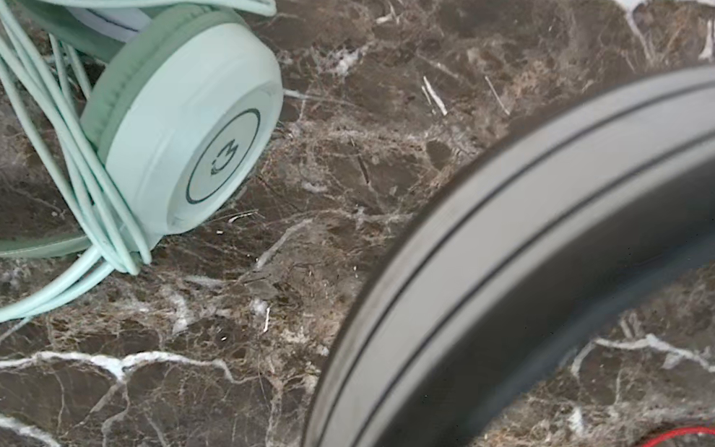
[request] Which is closer to the camera if you compare the spot at pixel (113, 322) and the spot at pixel (451, 246)? Use a full sentence.
[reply] Out of the spot at pixel (113, 322) and the spot at pixel (451, 246), closest to the camera is the spot at pixel (451, 246).
[request] how far is it the mint-green headphones near (149, 106) to the spot at pixel (38, 324)
Use a full sentence.
[reply] The actual distance between the mint-green headphones near (149, 106) and the spot at pixel (38, 324) is close to 142 mm.
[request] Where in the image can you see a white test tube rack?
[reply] I can't find the white test tube rack in this picture.
[request] Could you estimate how far the spot at pixel (373, 333) is from the camera? Use a full sentence.
[reply] The range from the camera to the spot at pixel (373, 333) is 74 mm.
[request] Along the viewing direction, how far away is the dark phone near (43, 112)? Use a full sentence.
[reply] The camera can't see the dark phone from here.
